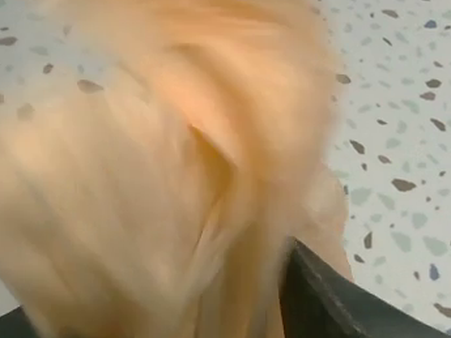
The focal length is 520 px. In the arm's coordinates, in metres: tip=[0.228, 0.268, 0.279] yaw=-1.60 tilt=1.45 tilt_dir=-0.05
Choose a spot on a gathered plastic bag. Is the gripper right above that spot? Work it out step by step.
Gathered plastic bag: at (171, 205)
Going straight down, the gripper lands at: (208, 248)
Gap right in the picture ~ -0.013 m
Gap up in the picture ~ -0.008 m, ignoring height (the point only appears above the landing spot because of the viewpoint)
Picture right, in the arm's axes = (cos(yaw), sin(yaw)) = (cos(-1.60), sin(-1.60)) = (-0.029, -1.000)
Picture up, in the arm's axes = (-sin(yaw), cos(yaw)) = (1.000, -0.029)
Move = gap right * picture right + gap up * picture up = -0.013 * (-0.029, -1.000) + (-0.008) * (1.000, -0.029) = (-0.008, 0.013) m
Goal = tip + move = (0.228, 0.268) + (-0.008, 0.013) = (0.220, 0.281) m
Length of the move = sqrt((-0.008)**2 + 0.013**2) = 0.015 m
Lined up (within 0.02 m)? 0.015 < 0.02, so yes
